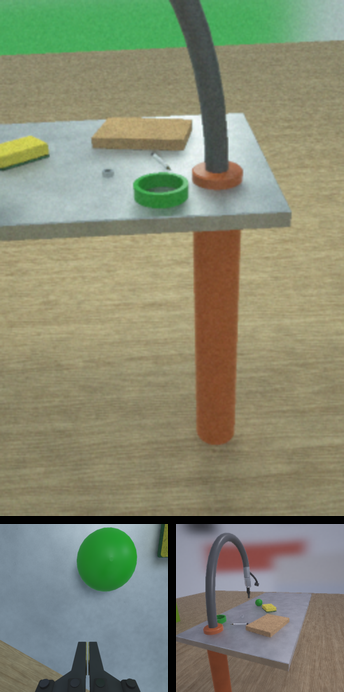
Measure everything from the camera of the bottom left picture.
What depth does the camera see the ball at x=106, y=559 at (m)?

0.087m

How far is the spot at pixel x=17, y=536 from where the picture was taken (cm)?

13.5cm

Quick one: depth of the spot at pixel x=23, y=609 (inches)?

6.3in

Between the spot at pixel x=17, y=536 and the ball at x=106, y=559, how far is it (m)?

0.114m

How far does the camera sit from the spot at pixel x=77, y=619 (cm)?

16.3cm

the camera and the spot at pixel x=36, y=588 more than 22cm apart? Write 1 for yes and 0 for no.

0

